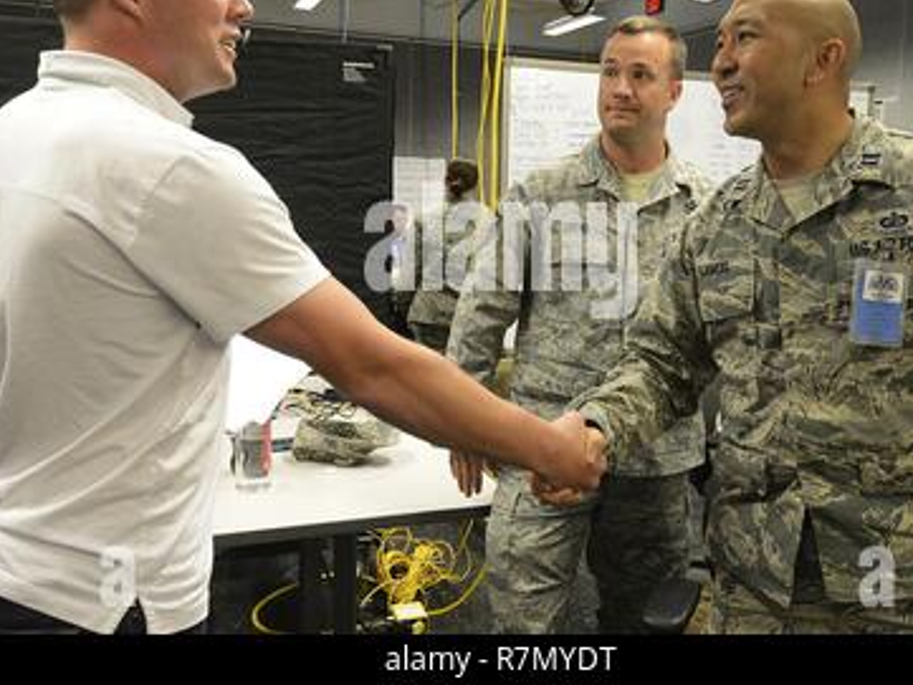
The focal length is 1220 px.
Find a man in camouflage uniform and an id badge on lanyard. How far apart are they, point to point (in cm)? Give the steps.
Man in camouflage uniform: pixel (585, 342), depth ≈ 252.6 cm
Id badge on lanyard: pixel (878, 304), depth ≈ 193.6 cm
Gap in the image plane ≈ 43.3 cm
Depth gap = 252.6 − 193.6 = 59.0 cm
Straight-line distance = √(gap in the image plane² + depth gap²) = √(43.3² + 59.0²) = 73.2 cm
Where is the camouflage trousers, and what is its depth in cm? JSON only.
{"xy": [828, 615], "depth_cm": 196.6}
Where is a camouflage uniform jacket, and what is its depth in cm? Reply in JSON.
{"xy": [560, 302], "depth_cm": 257.8}
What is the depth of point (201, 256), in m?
1.607
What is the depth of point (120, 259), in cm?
160.7
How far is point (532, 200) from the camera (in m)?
2.625
